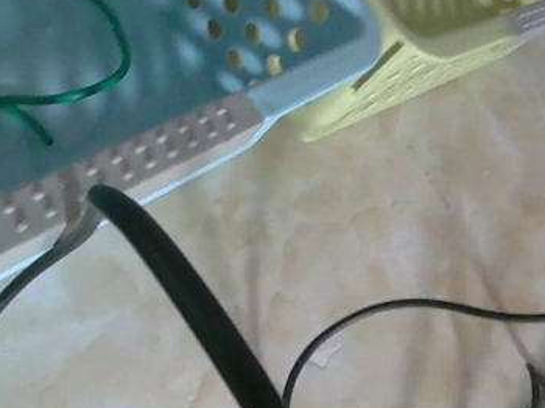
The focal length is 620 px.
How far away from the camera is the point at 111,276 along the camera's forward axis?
215 mm

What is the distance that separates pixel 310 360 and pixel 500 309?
0.371 ft

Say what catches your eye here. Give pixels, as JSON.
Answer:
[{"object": "black cable", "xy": [207, 330]}]

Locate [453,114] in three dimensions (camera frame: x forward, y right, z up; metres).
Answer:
(0.337, 0.101, 0.050)

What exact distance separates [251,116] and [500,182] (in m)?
0.213

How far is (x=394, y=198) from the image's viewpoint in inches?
11.43

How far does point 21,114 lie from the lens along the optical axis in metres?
0.222

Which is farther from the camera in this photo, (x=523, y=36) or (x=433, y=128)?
(x=433, y=128)

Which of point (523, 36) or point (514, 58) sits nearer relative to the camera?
point (523, 36)

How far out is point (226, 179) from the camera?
253 millimetres

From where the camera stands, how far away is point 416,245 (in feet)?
0.930

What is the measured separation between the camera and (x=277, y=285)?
24.2 cm

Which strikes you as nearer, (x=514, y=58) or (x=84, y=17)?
(x=84, y=17)

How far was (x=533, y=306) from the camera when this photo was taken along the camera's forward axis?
0.988 ft

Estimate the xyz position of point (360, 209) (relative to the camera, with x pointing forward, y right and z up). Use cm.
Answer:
(27.8, 4.0, -0.3)

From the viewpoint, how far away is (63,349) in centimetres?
19.8

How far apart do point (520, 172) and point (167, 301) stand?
0.739 ft

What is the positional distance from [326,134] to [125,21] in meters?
0.095
